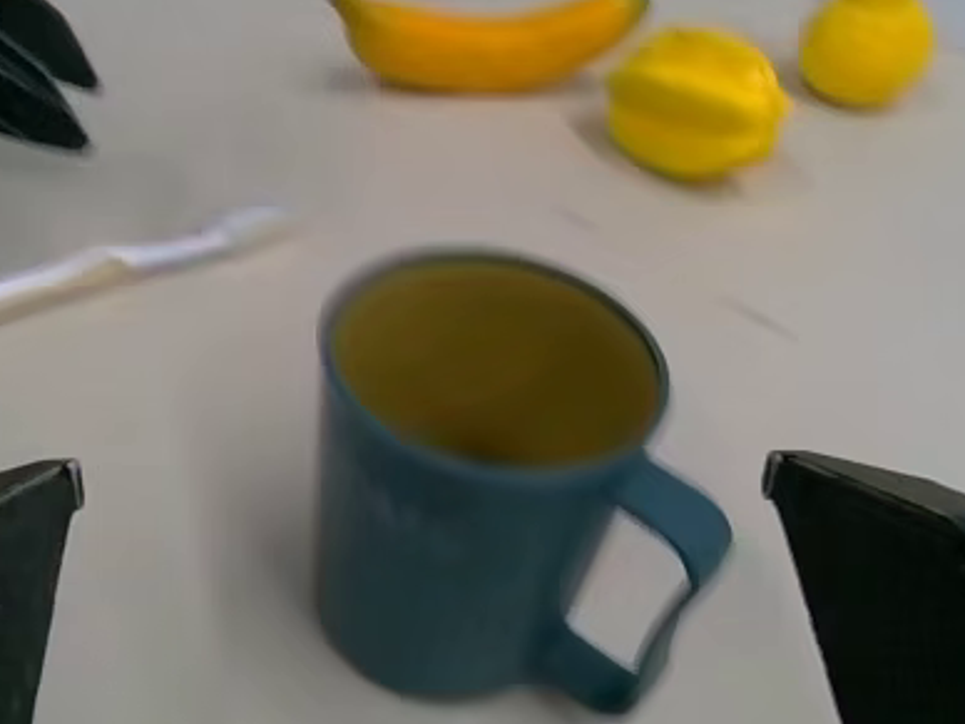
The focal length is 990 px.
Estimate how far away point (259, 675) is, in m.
0.244
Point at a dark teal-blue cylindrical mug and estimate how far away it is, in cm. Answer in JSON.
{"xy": [446, 541], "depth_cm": 19.8}
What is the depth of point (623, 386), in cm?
21.9
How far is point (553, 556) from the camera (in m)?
0.203
